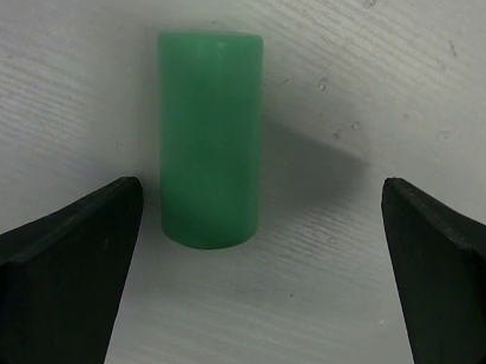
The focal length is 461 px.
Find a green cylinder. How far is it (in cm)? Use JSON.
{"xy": [210, 139], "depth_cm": 12.9}
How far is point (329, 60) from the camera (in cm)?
15.1
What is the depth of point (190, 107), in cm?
12.6
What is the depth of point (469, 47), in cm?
15.8
